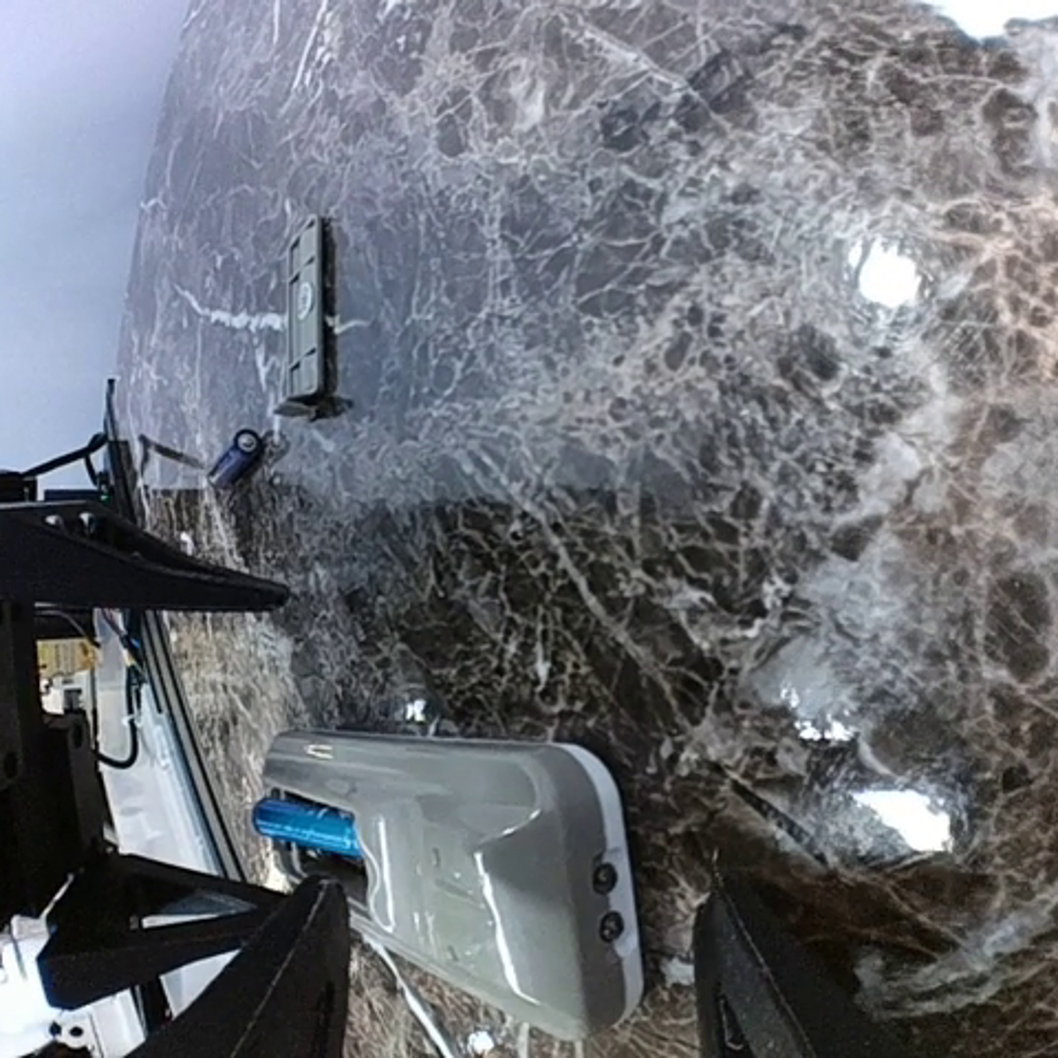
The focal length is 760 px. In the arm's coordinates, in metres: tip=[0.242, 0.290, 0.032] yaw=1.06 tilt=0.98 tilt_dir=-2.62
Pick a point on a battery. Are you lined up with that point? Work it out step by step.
Battery: at (243, 457)
Spot straight below the gripper: (576, 894)
Gap right in the picture ≈ -0.182 m
Gap up in the picture ≈ 0.077 m
Picture right, in the arm's axes = (cos(yaw), sin(yaw)) = (cos(1.06), sin(1.06)) = (0.489, 0.872)
Picture up, in the arm's axes = (-sin(yaw), cos(yaw)) = (-0.872, 0.489)
Move = gap right × picture right + gap up × picture up = -0.182 × (0.489, 0.872) + 0.077 × (-0.872, 0.489) = (-0.156, -0.121) m
Goal = tip + move = (0.242, 0.290) + (-0.156, -0.121) = (0.086, 0.169) m
Distance to move = √((-0.156)² + (-0.121)²) = 0.197 m
Lined up (within 0.02 m)? 0.197 ≥ 0.02, so no
